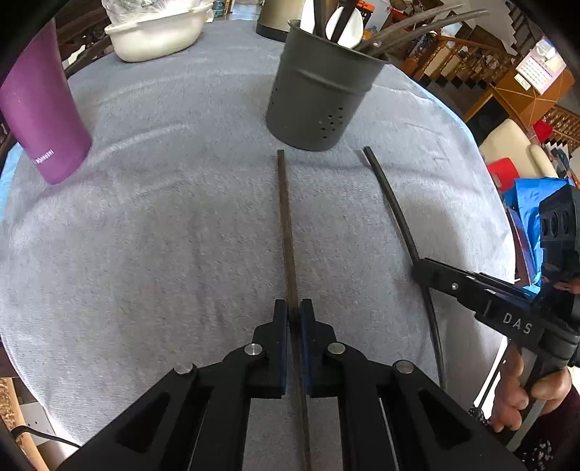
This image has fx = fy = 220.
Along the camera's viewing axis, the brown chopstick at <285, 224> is 145 mm out.
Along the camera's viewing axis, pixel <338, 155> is 184 mm out.
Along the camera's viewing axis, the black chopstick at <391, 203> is 179 mm out.
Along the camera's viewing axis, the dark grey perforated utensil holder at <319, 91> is 129 mm out.
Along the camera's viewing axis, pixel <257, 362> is 69 mm out.
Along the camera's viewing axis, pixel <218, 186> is 142 mm out.
